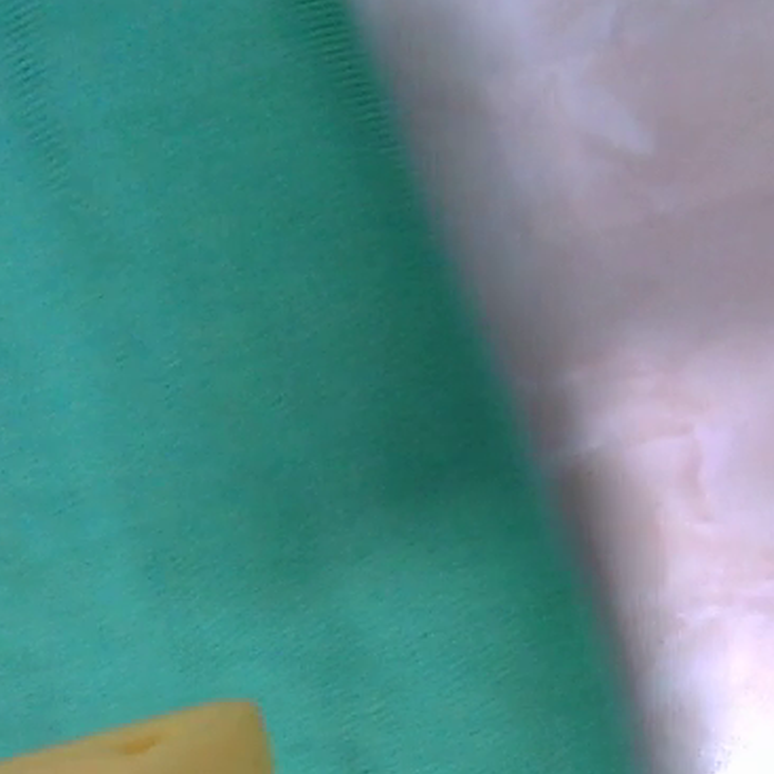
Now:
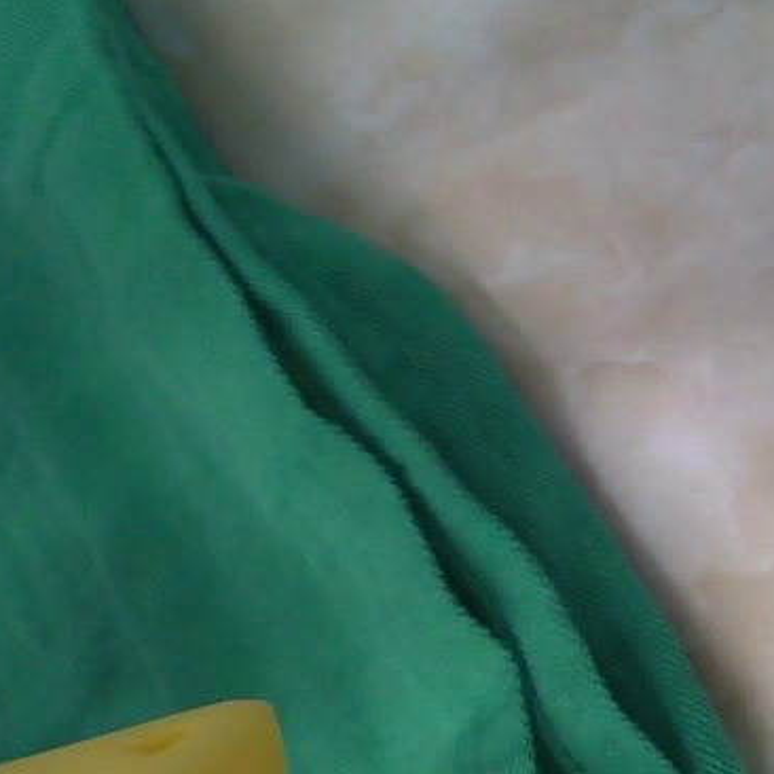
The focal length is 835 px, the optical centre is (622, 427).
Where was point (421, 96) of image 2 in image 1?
out of view
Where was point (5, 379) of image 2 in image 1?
[244, 584]
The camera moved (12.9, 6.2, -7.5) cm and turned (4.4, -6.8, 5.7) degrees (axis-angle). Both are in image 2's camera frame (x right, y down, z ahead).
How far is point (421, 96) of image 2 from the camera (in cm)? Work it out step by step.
Same point in image 1: out of view, so can't triangulate
Depth ≈ 19.0 cm
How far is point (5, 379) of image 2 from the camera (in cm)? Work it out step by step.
Same point in image 1: (244, 584)
Lens distortion: too large to triangulate
Depth ≈ 23.8 cm
